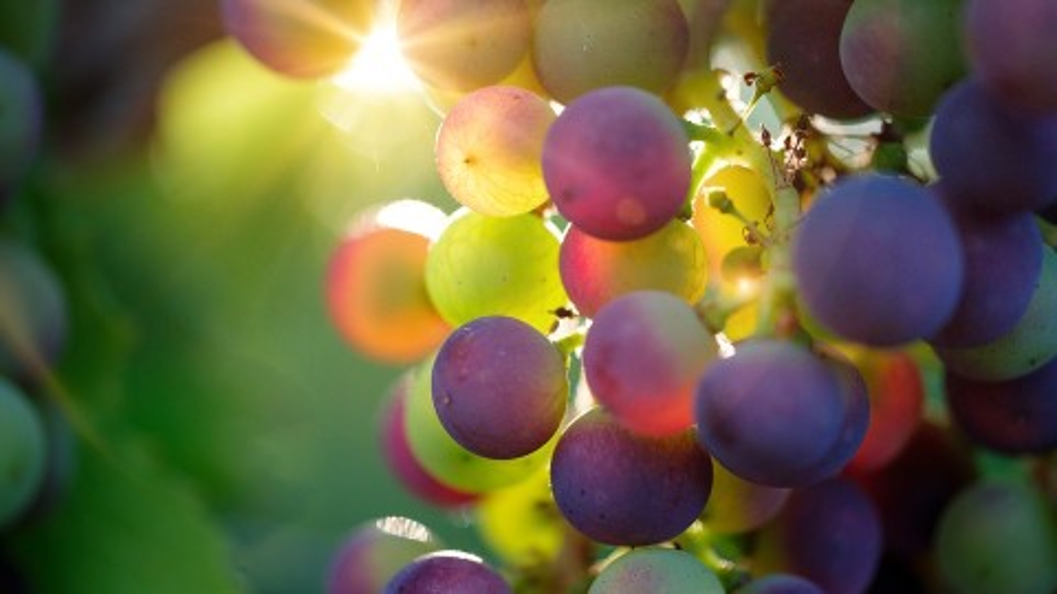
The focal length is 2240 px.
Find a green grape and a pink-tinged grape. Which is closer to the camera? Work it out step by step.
Green grape: at (452, 452), depth ~ 24.4 cm
Pink-tinged grape: at (879, 260), depth ~ 19.4 cm
Compare the depths: 19.4 < 24.4
Closer to the camera: pink-tinged grape
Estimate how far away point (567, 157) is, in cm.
20.6
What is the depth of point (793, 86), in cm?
22.4
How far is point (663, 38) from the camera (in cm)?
22.0
